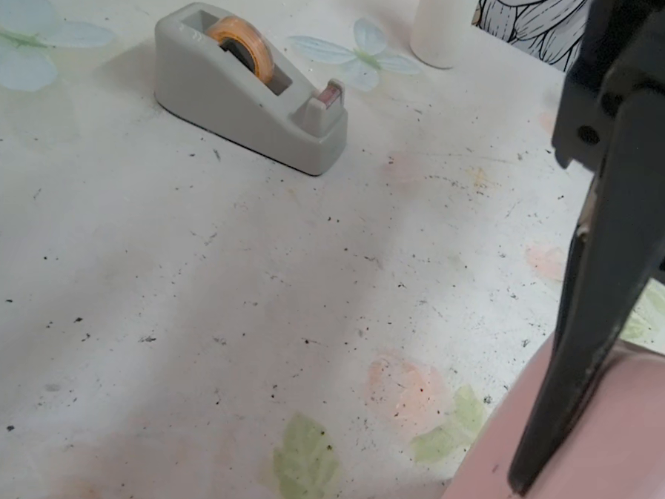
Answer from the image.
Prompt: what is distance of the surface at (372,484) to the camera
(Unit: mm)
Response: 227 mm

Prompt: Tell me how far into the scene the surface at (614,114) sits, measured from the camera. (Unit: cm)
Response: 10.4 cm

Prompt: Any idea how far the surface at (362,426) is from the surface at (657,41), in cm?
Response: 20.2 cm

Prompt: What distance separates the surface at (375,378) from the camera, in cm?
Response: 26.4 cm

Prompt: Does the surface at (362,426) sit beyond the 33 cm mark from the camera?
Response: No

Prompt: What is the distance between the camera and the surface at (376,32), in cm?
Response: 51.2 cm

